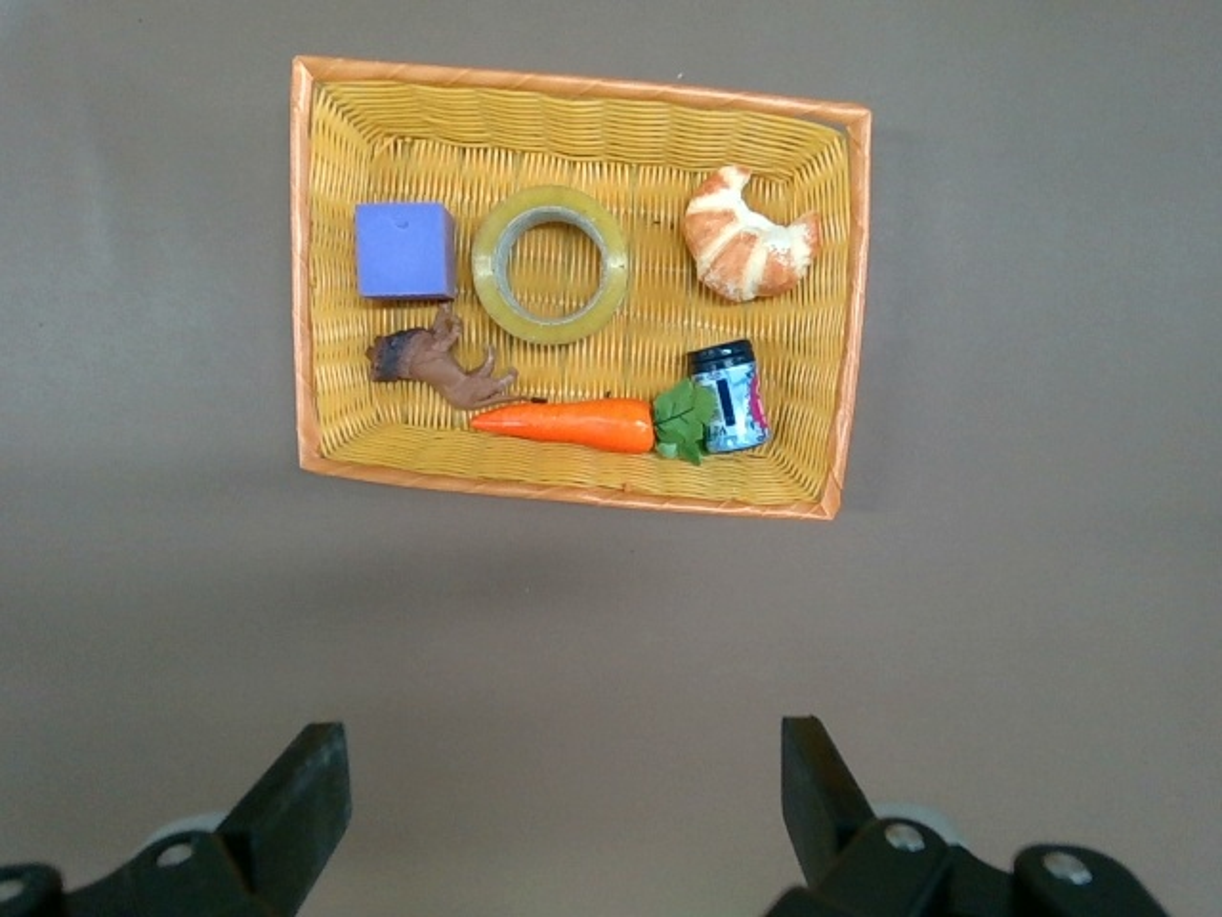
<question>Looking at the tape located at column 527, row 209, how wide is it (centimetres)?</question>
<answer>11.1 cm</answer>
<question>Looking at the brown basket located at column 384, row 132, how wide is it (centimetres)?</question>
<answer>39.6 cm</answer>
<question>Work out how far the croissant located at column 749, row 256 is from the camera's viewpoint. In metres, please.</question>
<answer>0.523 m</answer>
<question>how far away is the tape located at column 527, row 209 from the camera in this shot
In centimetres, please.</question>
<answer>52.2 cm</answer>
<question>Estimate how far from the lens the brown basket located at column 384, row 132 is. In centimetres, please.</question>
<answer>54.7 cm</answer>
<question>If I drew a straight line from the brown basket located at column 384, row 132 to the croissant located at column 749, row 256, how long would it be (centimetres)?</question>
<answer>28.6 cm</answer>
